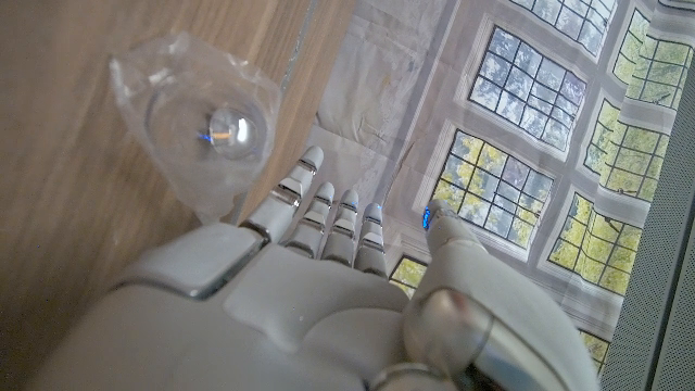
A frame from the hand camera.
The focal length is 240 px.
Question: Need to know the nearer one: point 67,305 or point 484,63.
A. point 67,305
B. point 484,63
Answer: A. point 67,305

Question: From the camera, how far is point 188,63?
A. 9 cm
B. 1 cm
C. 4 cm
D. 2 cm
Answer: A. 9 cm

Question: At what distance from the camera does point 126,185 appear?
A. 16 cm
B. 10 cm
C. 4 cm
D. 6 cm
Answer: B. 10 cm

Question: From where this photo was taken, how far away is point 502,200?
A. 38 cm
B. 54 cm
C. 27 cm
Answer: B. 54 cm

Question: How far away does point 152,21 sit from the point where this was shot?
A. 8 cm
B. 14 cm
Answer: A. 8 cm

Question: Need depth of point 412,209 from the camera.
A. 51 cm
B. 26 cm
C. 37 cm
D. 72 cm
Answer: A. 51 cm

